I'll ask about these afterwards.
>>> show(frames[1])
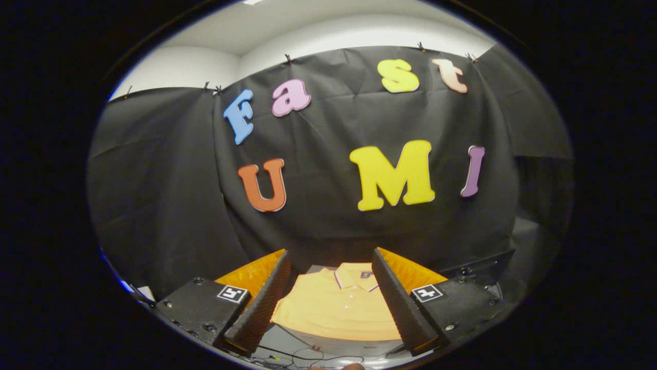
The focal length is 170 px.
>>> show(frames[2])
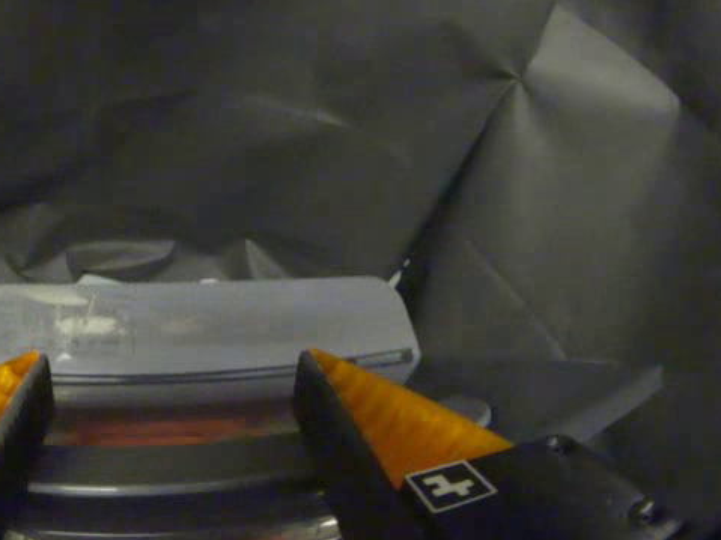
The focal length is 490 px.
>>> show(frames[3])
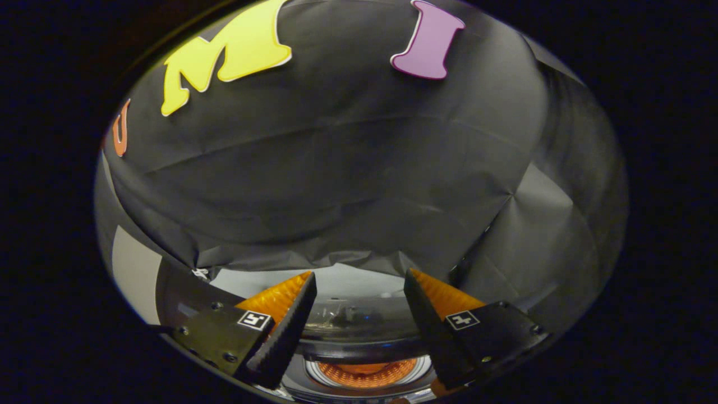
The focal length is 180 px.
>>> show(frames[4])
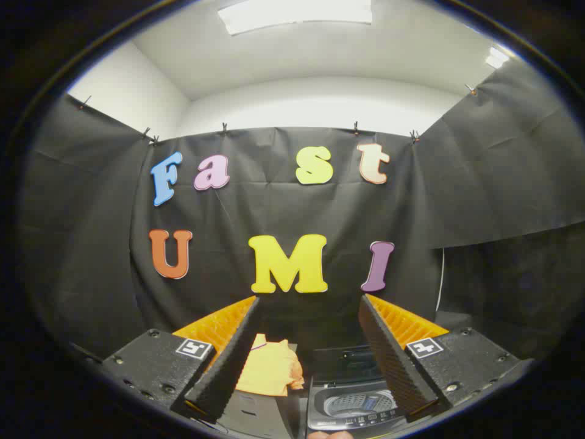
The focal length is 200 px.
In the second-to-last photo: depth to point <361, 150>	401 mm
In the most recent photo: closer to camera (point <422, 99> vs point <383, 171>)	point <383, 171>
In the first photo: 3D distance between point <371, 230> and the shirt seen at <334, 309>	503 mm
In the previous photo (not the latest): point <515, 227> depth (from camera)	399 mm
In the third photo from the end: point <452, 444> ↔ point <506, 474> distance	23 mm
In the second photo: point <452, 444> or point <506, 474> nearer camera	point <506, 474>
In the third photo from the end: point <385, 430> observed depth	122 mm
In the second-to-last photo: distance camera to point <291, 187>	445 mm
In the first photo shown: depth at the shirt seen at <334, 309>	325 mm
